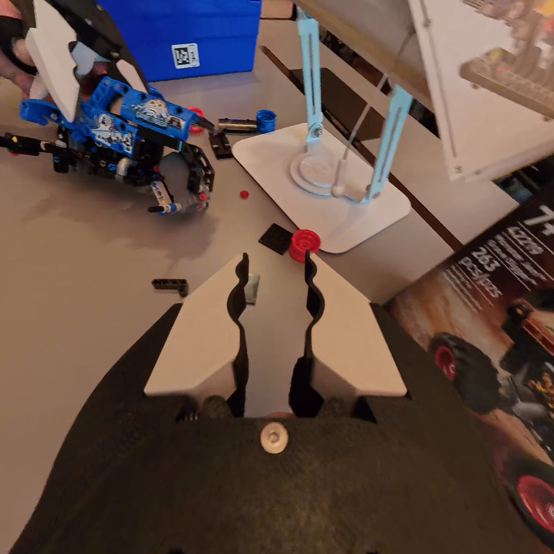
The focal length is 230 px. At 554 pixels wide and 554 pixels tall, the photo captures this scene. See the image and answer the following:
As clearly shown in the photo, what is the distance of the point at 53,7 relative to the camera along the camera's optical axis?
0.192m

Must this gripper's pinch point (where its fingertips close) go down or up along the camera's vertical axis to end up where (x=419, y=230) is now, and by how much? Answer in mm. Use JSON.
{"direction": "up", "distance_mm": 45}

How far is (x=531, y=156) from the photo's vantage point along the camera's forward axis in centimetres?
10.6

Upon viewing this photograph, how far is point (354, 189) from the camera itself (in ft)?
1.021

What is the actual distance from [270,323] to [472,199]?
359 mm

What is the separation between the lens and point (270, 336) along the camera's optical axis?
0.209m

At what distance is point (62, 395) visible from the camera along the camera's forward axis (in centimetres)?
16.9

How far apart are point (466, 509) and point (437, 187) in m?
0.410

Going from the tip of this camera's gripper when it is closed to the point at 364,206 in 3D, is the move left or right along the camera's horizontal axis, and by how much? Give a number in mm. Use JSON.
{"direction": "right", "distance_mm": 113}

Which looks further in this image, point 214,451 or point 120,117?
point 120,117

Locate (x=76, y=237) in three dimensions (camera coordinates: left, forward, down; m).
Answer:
(0.200, 0.233, -0.039)

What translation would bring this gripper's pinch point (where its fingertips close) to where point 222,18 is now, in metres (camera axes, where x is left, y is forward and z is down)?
(0.087, 0.214, -0.393)

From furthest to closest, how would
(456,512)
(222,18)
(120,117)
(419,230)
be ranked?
(222,18)
(419,230)
(120,117)
(456,512)

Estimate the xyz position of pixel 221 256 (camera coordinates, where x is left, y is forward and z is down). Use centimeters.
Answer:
(5.9, 24.4, -2.1)

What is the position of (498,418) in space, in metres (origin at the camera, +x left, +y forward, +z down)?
(-0.143, 0.150, 0.091)

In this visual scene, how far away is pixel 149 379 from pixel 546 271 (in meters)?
0.169

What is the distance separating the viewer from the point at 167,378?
0.213 feet

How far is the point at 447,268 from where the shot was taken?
14.9 cm

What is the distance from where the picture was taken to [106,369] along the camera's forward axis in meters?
0.181

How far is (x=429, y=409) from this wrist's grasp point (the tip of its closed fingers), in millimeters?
112

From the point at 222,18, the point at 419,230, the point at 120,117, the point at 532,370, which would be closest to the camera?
the point at 532,370

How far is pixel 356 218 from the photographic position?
291 millimetres

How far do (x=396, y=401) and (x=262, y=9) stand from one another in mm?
888

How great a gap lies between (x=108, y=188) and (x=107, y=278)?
0.121m

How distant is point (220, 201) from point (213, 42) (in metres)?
0.321

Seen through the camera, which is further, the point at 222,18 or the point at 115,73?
the point at 222,18

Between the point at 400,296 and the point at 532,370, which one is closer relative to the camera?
the point at 532,370
